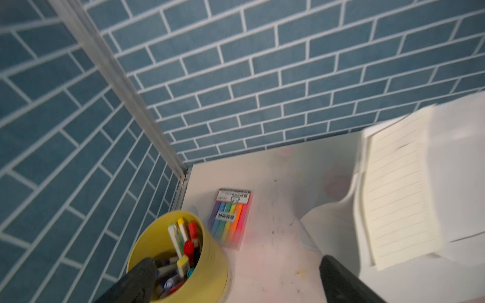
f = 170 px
how far r the fingers from the yellow round pen cup located at [210, 264]
=> Looks like 18.0 cm.
